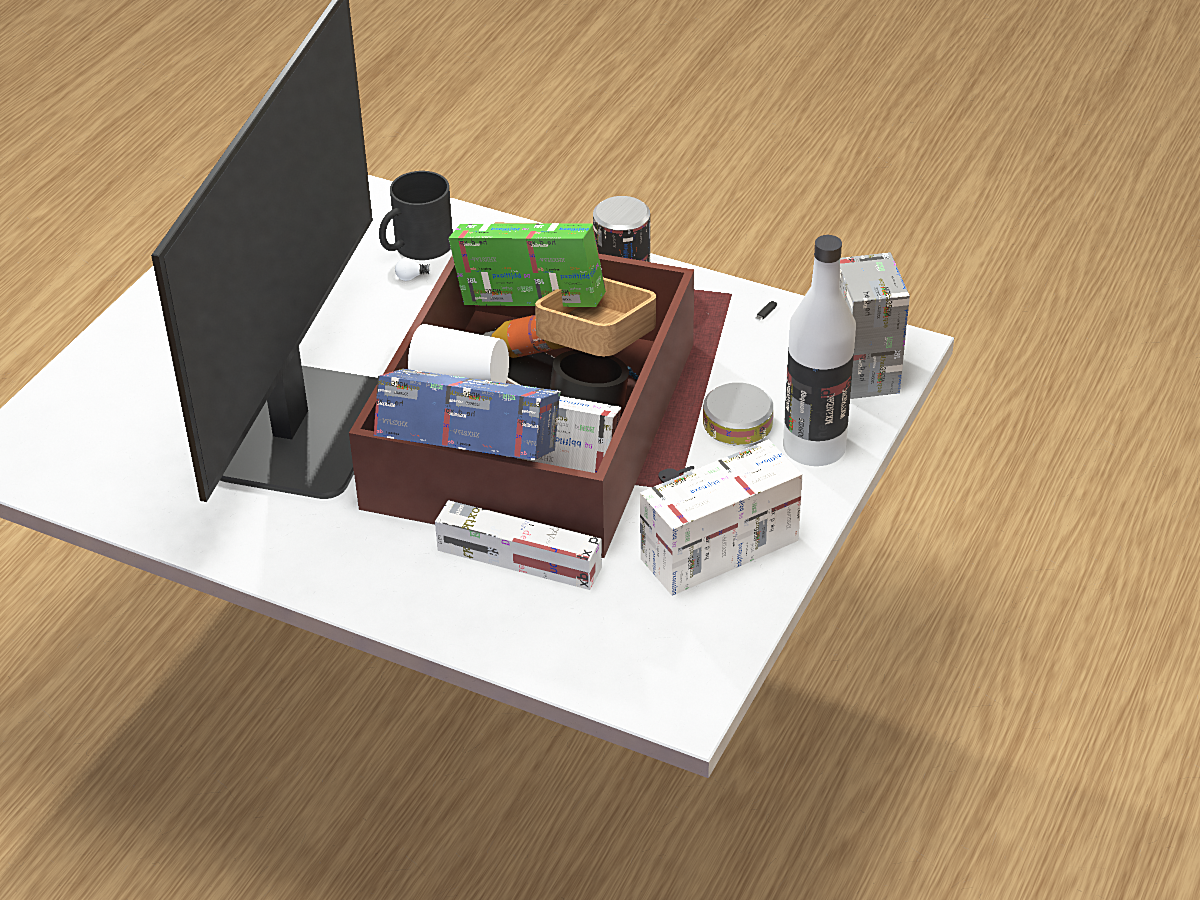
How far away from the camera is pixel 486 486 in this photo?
7.744 feet

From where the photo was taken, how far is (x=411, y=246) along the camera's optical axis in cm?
279.8

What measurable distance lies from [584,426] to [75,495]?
2.003ft

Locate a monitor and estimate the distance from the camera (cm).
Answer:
[272,280], 235.5 cm

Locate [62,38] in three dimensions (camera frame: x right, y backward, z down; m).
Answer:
(-1.151, -4.477, -0.881)

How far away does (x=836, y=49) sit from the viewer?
439.0cm

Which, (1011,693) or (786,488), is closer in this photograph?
(786,488)

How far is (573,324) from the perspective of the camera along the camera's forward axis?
8.130 ft

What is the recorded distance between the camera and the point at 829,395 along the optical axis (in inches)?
95.22

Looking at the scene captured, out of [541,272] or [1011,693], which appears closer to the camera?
[541,272]

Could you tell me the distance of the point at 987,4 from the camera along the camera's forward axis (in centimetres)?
451.7

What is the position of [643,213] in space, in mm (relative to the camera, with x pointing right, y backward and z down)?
(56, -2693, -305)

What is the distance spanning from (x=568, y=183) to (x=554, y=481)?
1803 mm

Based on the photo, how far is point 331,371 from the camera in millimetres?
2623

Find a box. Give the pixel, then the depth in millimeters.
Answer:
(527, 263), 2540 millimeters

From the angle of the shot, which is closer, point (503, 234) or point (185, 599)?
point (503, 234)

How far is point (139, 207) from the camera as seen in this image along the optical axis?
4005 mm

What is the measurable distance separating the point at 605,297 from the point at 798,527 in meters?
0.41

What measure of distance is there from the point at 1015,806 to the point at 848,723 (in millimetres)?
266
